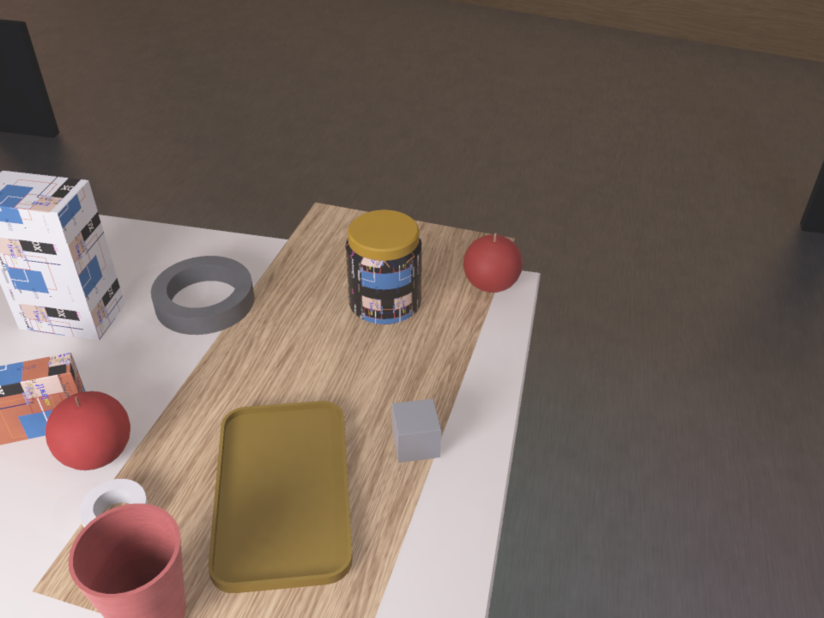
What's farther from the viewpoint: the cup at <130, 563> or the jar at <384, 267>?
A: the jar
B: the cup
A
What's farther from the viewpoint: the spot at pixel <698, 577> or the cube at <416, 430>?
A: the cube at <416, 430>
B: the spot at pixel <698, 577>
B
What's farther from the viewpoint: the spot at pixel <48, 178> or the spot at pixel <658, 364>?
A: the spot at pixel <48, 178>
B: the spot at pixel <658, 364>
B
